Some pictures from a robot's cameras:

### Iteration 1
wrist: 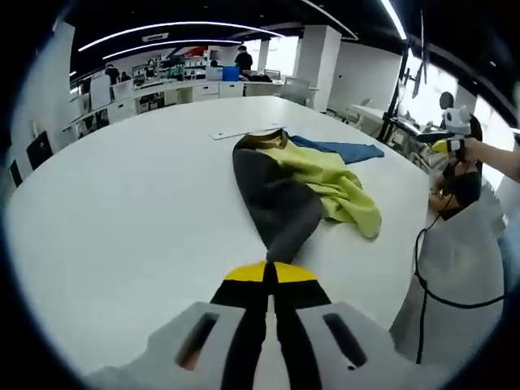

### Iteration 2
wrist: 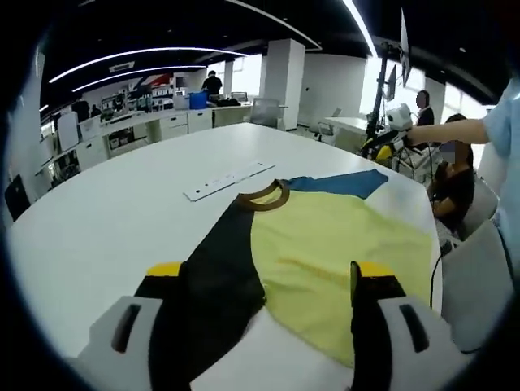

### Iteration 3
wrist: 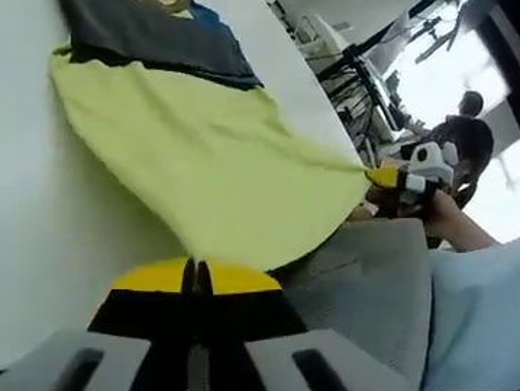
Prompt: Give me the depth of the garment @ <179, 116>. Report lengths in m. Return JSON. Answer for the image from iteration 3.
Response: {"estimate_m": 0.259}

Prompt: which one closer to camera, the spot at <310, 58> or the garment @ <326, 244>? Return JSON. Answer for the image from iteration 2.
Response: {"estimate": "garment @ <326, 244>"}

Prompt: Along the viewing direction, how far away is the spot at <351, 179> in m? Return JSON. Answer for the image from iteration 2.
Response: {"estimate_m": 0.510}

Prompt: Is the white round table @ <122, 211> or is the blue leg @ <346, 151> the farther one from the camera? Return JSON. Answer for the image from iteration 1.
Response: {"estimate": "blue leg"}

